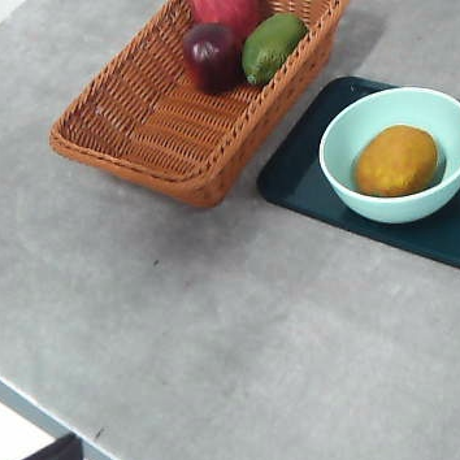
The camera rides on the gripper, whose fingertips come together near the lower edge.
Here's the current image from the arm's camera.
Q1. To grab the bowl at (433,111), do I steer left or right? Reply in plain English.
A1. With respect to the fingers, the bowl at (433,111) is located on the right.

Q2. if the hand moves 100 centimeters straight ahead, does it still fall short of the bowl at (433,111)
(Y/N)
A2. N

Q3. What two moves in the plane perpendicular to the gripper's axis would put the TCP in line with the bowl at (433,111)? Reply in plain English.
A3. Aligning the claw with the bowl at (433,111) in the gripper frame takes 11.0 centimeters to the right and 5.0 centimeters up.

